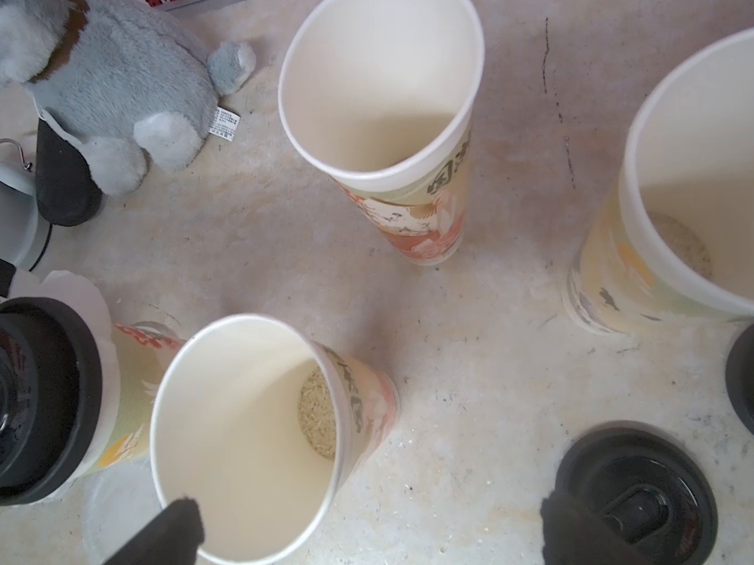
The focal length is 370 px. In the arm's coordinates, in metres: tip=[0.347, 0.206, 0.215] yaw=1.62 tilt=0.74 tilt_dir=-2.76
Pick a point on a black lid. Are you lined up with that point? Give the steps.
Black lid: pixel (626, 473)
Where the gripper would land if lowered straight down: (445, 451)
Gap right in the picture ≈ 0.116 m
Gap up in the picture ≈ -0.008 m
Picture right, in the arm's axes = (cos(yaw), sin(yaw)) = (cos(1.62), sin(1.62)) = (-0.049, 0.999)
Picture up, in the arm's axes = (-sin(yaw), cos(yaw)) = (-0.999, -0.049)
Move = gap right × picture right + gap up × picture up = 0.116 × (-0.049, 0.999) + (-0.008) × (-0.999, -0.049) = (0.002, 0.116) m
New position = tip + move = (0.347, 0.206) + (0.002, 0.116) = (0.349, 0.322) m
Distance to move = √(0.002² + 0.116²) = 0.116 m
Lined up (within 0.02 m)? 0.116 ≥ 0.02, so no
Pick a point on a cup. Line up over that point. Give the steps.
Cup: pixel (383, 66)
Where the gripper would land if lowered straight down: (445, 451)
Gap right in the picture ≈ -0.010 m
Gap up in the picture ≈ 0.192 m
Picture right, in the arm's axes = (cos(yaw), sin(yaw)) = (cos(1.62), sin(1.62)) = (-0.049, 0.999)
Picture up, in the arm's axes = (-sin(yaw), cos(yaw)) = (-0.999, -0.049)
Move = gap right × picture right + gap up × picture up = -0.010 × (-0.049, 0.999) + 0.192 × (-0.999, -0.049) = (-0.191, -0.019) m
New position = tip + move = (0.347, 0.206) + (-0.191, -0.019) = (0.156, 0.187) m
Distance to move = √((-0.191)² + (-0.019)²) = 0.192 m
Already lined up (within 0.02 m)? 0.192 ≥ 0.02, so no
